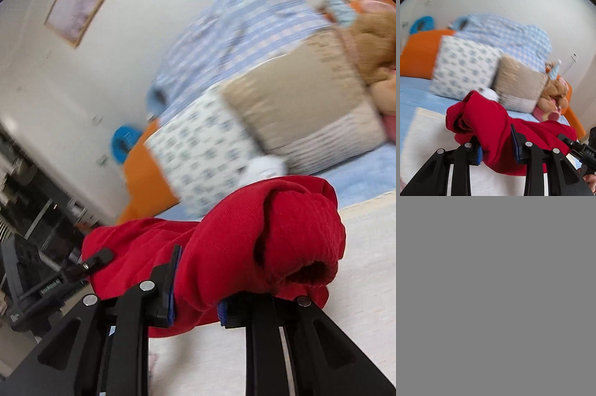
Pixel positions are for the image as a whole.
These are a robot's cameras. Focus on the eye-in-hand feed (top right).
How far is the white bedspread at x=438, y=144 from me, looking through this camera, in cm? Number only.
29.9
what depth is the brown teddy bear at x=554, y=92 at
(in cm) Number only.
63.8
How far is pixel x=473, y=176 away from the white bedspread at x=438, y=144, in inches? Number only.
7.9
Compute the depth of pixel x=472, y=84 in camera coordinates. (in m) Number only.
0.496
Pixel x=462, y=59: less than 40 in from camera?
yes
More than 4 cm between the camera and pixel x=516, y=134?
yes
